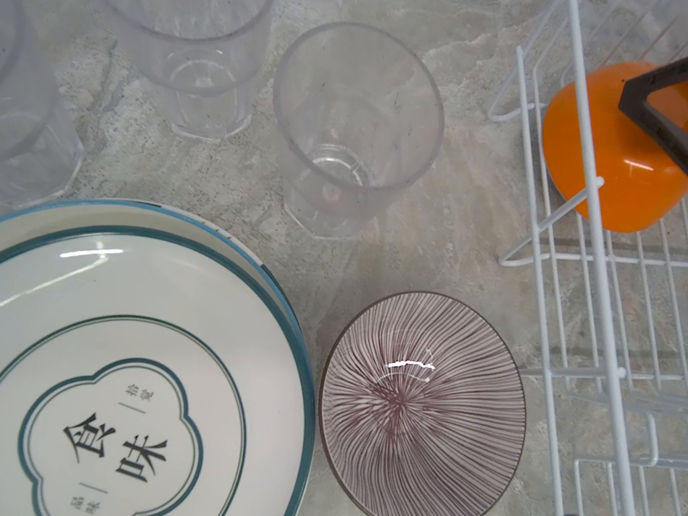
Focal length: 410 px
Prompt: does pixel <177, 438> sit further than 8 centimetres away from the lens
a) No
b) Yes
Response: b

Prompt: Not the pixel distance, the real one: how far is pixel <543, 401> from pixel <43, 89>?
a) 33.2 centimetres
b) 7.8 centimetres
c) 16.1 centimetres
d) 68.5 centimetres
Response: a

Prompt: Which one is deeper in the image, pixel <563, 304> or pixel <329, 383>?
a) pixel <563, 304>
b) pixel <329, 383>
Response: a

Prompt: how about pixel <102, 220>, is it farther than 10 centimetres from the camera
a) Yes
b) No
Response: a

